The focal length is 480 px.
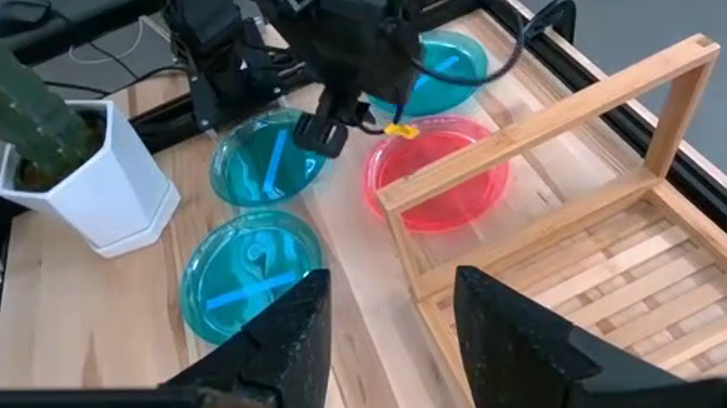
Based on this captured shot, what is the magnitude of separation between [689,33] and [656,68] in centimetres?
179.9

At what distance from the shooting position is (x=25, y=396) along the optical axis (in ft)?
0.11

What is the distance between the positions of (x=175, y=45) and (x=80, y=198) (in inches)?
8.84

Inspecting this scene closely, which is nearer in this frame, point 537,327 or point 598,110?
point 537,327

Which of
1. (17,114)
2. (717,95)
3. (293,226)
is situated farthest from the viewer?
(717,95)

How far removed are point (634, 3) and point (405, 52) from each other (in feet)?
6.46

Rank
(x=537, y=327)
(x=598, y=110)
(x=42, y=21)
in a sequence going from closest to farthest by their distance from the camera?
(x=537, y=327) → (x=598, y=110) → (x=42, y=21)

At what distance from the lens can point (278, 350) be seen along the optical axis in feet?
0.22

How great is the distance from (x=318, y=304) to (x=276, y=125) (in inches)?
22.60

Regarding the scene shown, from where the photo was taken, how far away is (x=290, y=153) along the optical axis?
60.6cm

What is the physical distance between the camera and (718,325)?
38.4 centimetres

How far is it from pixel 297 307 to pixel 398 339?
37.3 cm

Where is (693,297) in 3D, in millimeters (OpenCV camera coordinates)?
(271, 77, 400)

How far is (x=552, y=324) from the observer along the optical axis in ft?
0.25

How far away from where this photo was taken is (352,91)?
45.4 centimetres

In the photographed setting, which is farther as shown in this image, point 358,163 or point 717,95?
point 717,95

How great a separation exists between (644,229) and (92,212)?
544 mm

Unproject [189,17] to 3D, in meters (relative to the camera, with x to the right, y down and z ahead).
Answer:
(-0.197, -0.211, 0.534)

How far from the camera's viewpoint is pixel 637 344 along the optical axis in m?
0.39

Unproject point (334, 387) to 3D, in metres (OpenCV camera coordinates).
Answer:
(-0.026, 0.163, 0.424)

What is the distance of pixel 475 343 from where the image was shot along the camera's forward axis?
0.298ft

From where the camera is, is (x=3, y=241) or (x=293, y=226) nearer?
(x=293, y=226)

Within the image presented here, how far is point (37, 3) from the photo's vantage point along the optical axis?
0.85 metres
